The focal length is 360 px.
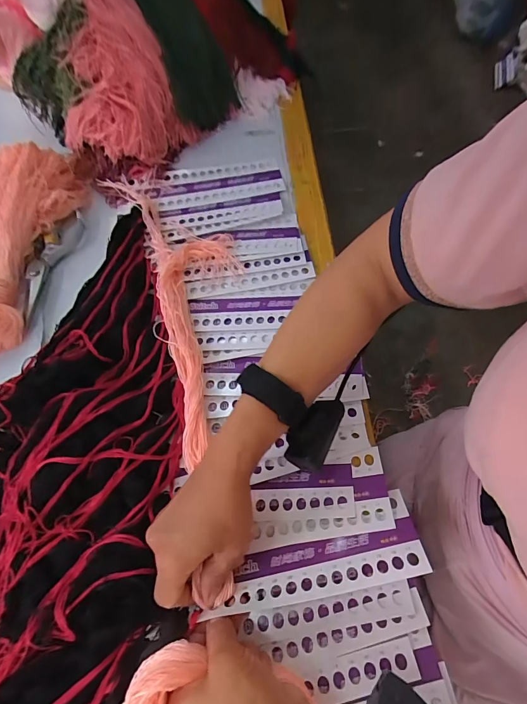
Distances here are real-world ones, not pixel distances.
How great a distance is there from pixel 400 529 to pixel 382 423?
800 mm

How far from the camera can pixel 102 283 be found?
51.6cm

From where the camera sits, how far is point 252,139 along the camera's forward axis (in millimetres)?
709

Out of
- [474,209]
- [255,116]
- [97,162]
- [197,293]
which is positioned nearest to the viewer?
[474,209]

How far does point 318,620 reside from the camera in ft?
0.92

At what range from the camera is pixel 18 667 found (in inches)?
10.74

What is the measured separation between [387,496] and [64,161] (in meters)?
0.69

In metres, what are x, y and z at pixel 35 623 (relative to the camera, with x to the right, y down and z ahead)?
(-0.178, 0.219, 0.285)

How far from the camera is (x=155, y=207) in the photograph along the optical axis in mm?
620

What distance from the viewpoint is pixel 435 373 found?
112.2cm

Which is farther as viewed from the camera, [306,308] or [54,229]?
[54,229]

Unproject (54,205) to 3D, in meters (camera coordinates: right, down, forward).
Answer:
(-0.289, -0.194, 0.613)

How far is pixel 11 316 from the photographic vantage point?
50.7cm

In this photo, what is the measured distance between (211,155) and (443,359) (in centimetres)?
87.8

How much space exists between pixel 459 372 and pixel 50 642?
46.15 inches

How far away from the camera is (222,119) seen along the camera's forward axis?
76.7cm

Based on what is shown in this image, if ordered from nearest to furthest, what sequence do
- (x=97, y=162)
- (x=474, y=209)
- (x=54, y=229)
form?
1. (x=474, y=209)
2. (x=54, y=229)
3. (x=97, y=162)

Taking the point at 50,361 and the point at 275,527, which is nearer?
the point at 275,527

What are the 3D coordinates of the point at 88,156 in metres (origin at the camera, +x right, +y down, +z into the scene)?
(-0.263, -0.291, 0.679)

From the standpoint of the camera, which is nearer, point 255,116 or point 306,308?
point 306,308

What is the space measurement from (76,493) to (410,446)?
37.5 centimetres

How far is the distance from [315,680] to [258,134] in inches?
31.19

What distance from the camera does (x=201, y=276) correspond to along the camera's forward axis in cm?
52.8
